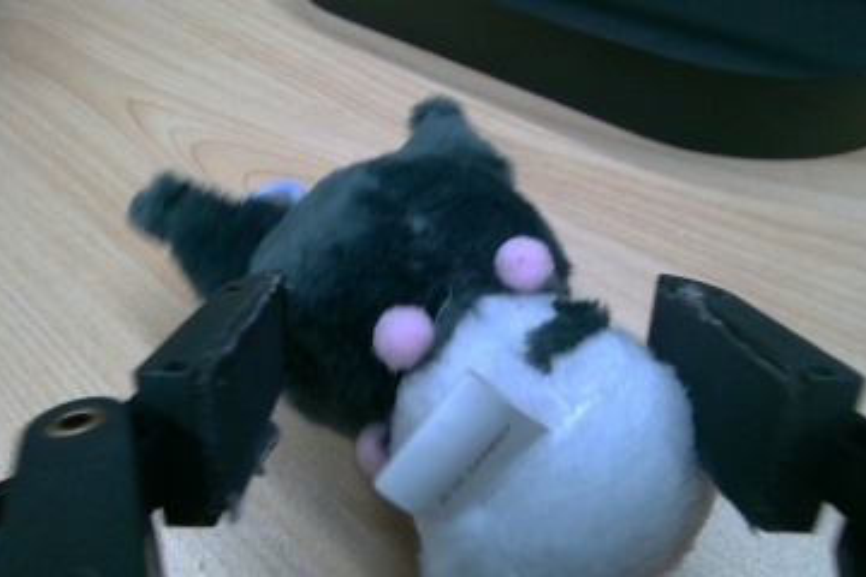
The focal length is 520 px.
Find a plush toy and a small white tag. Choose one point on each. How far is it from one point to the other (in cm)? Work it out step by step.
Plush toy: at (431, 275), depth ≈ 8.2 cm
Small white tag: at (477, 431), depth ≈ 6.7 cm
Offset in the image plane ≈ 2.1 cm
Depth offset = 8.2 − 6.7 = 1.5 cm
Distance = √(offset in the image plane² + depth offset²) = √(2.1² + 1.5²) = 2.6 cm
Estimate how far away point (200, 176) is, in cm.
17.9
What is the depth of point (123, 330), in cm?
14.5
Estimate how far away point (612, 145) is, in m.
0.175
